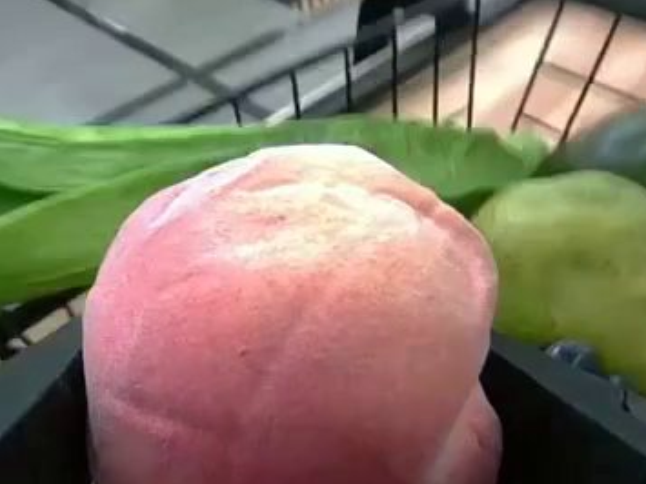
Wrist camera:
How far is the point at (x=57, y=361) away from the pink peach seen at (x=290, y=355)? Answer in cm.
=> 3.5
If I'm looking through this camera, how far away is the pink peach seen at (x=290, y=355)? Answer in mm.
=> 70
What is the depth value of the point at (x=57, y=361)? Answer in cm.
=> 7.9
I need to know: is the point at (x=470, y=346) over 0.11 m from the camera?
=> no
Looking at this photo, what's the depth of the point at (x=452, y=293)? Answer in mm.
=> 80
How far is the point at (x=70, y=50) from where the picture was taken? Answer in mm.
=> 2118
